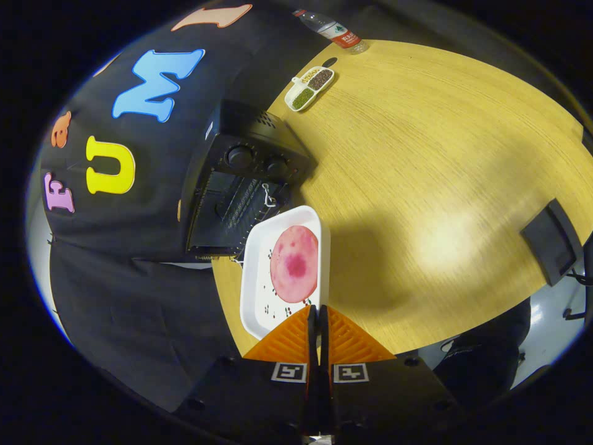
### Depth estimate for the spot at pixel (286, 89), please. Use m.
0.554m

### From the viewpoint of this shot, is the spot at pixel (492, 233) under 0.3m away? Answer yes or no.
yes

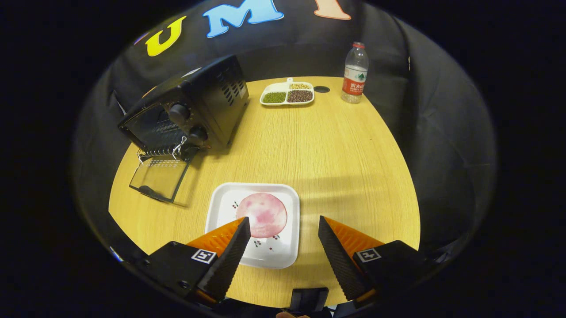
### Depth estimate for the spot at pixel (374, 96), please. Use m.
0.527m

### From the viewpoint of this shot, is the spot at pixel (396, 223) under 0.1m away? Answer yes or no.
no

